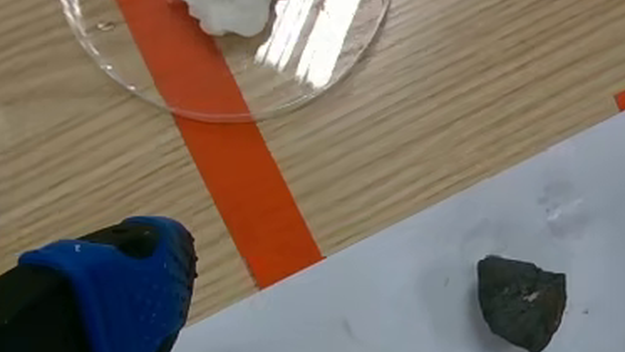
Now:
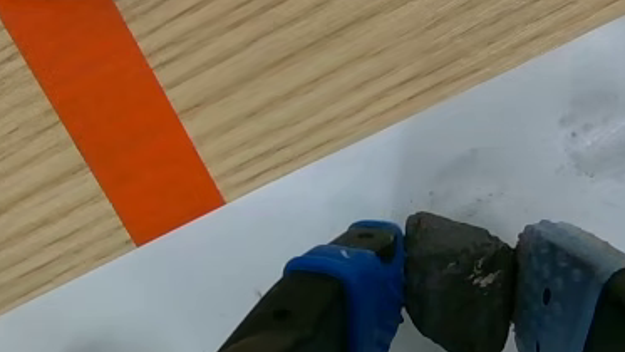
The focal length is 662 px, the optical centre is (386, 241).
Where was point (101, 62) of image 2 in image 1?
[247, 166]
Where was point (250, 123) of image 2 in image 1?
[342, 204]
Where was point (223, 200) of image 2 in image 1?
[322, 255]
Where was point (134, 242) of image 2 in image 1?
[258, 286]
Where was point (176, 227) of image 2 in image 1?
[288, 275]
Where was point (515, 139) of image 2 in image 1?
[511, 213]
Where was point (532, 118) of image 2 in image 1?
[521, 199]
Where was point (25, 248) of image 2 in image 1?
hidden
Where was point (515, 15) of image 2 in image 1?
[506, 139]
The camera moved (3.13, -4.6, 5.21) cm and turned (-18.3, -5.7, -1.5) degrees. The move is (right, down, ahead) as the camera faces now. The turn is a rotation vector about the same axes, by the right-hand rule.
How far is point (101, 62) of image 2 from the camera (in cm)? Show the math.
In image 1: (247, 166)
Lens distortion: small
Corrected for the turn = (247, 166) rotated by (18.3, 5.7, 1.5) degrees = (310, -64)
Disparity in x = 310 - 101 = 209 px
Pixels from centre = 310 - 386 = -76 px
Depth = (focal length × move right - pixels from centre × move ahead) / disparity = (662 × 3.13 - (-76) × 5.21) / 209 = (2072.06 - (-395.96)) / 209 = 2468.02 / 209 = 11.8 cm
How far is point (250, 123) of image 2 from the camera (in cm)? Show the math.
In image 1: (342, 204)
Lens distortion: small
Corrected for the turn = (342, 204) rotated by (18.3, 5.7, 1.5) degrees = (412, -20)
Disparity in x = 412 - 250 = 162 px
Pixels from centre = 412 - 386 = 26 px
Depth = (focal length × move right - pixels from centre × move ahead) / disparity = (662 × 3.13 - 26 × 5.21) / 162 = (2072.06 - 135.46) / 162 = 1936.6 / 162 = 12.0 cm
